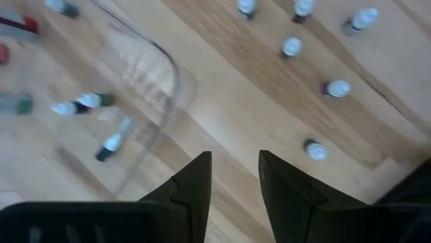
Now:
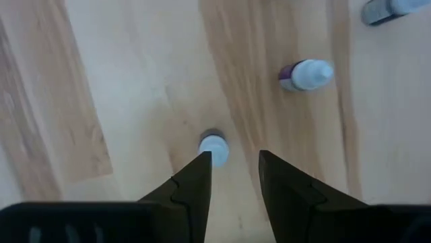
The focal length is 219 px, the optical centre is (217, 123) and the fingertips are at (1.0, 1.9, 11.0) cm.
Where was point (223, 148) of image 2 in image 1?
[322, 148]
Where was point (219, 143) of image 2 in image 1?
[317, 146]
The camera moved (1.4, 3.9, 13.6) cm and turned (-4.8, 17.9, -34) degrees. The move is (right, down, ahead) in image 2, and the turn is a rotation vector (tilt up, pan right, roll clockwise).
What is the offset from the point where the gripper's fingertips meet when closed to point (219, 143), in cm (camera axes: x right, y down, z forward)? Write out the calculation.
Same point in image 1: (317, 146)
Lens distortion: too large to triangulate
Estimated depth ≈ 14.3 cm
Right of the camera = (x - centre x) · depth / focal length = (219 - 217) · 14.3 / 219 = 0.1 cm
Down from the camera = (y - centre y) · depth / focal length = (143 - 123) · 14.3 / 219 = 1.3 cm
From the fingertips = (right, down, depth) - fingertips = (0.1, 1.3, 14.3) - (1.0, 1.9, 11.0) = (-0.9, -0.6, 3.3) cm
Between the fingers? no
